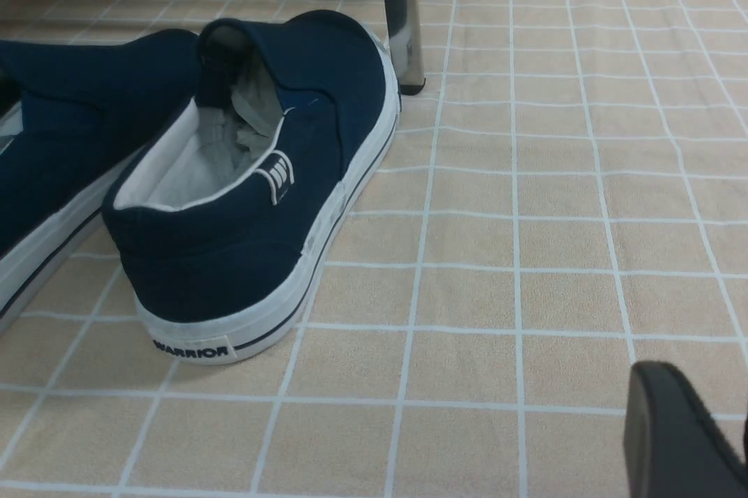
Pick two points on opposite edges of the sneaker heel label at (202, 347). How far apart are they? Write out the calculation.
True span: about 3.2 cm
Opposite edges: (155, 347), (232, 348)
Apparent span = sqrt((232 - 155)^2 + (348 - 347)^2) = 77 px
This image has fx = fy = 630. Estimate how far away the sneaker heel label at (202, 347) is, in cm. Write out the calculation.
Depth = focal length * true span / apparent span = 630 * 3.2 / 77 = 26.2 cm
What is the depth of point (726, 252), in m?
0.312
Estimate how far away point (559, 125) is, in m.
0.397
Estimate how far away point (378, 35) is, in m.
0.499
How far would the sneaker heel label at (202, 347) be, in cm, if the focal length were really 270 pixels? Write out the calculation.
Depth = focal length * true span / apparent span = 270 * 3.2 / 77 = 11.2 cm
